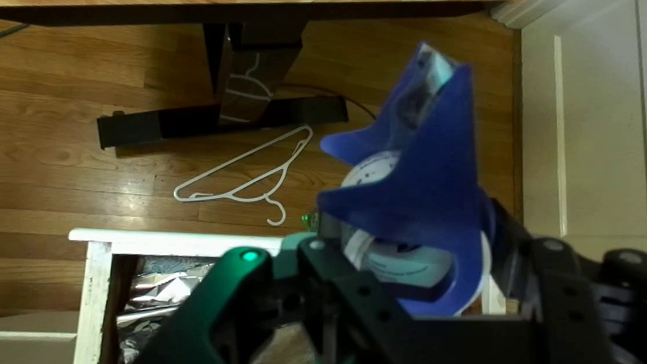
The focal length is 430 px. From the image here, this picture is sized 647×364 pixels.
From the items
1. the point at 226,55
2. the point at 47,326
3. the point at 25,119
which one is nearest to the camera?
the point at 226,55

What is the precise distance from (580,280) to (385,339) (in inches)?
2.09

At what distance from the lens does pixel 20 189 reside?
1048 millimetres

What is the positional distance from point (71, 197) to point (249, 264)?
3.740ft

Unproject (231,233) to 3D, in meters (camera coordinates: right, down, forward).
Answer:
(-0.249, 0.138, 1.149)

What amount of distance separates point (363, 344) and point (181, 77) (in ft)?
4.031

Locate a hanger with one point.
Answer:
[243,191]

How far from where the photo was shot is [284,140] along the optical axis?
47.92 inches

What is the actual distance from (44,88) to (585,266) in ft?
4.221

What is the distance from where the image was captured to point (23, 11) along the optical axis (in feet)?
1.280

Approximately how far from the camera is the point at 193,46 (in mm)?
1219

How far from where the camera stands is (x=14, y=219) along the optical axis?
1.034 m

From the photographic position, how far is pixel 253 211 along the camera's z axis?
3.844 feet

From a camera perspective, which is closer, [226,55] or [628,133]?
[226,55]

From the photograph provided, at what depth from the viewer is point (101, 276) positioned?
0.390 meters

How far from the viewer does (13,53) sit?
109.4 cm

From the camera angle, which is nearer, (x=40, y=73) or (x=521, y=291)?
(x=521, y=291)

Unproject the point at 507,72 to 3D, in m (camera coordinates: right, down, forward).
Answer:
(0.642, -0.382, 1.473)
